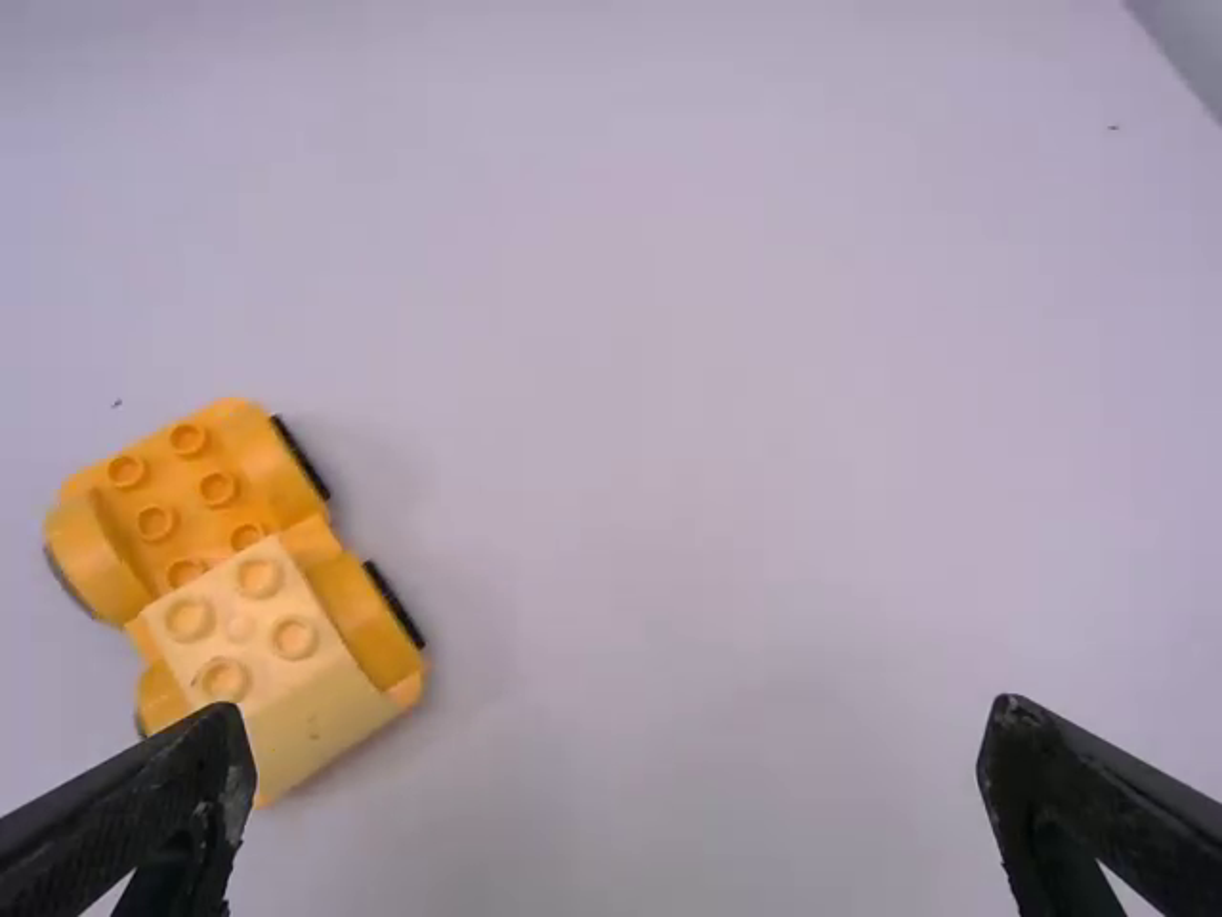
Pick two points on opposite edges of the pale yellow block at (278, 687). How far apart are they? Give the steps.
Physical span ≈ 5.0 cm
Edge pixels: (200, 577), (330, 760)
Apparent span = √((330 - 200)² + (760 - 577)²) = 224 px
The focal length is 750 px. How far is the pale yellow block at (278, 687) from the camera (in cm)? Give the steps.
Distance from the camera = focal length · physical span / apparent span = 750 · 5.0 / 224 = 16.7 cm
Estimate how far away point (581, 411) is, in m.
0.231
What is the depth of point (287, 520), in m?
0.185
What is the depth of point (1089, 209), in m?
0.292
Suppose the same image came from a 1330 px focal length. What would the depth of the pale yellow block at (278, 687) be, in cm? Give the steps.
Distance from the camera = focal length · physical span / apparent span = 1330 · 5.0 / 224 = 29.7 cm
